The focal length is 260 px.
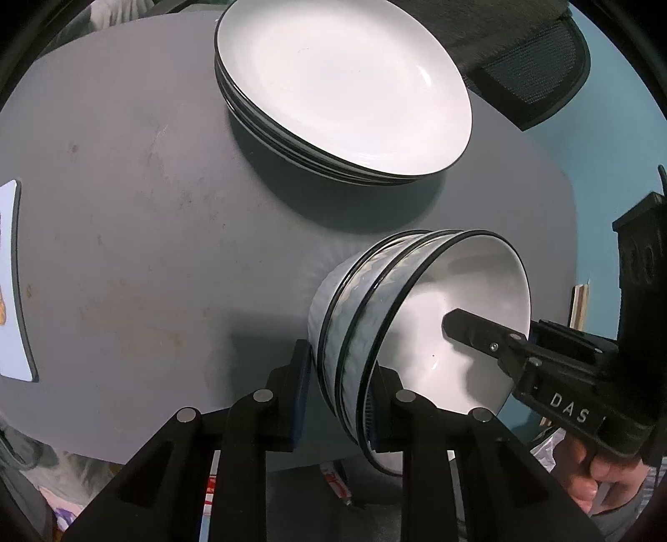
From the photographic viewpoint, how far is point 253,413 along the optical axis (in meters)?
0.073

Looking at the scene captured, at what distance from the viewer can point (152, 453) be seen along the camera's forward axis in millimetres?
50

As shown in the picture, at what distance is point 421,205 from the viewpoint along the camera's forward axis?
0.545 ft

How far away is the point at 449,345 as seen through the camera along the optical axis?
16.4 centimetres

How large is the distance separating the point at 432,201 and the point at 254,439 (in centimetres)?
17.8

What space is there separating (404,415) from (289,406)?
0.040 metres

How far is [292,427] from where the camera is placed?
0.074m

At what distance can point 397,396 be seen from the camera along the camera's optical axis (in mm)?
84

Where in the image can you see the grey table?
(146,208)

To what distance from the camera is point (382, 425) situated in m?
0.075

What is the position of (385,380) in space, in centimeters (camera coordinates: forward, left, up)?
(9.5, -2.1, -3.9)

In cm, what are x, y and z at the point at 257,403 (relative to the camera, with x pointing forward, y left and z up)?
(7.8, 2.5, -4.1)

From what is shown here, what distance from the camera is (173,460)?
0.166 ft
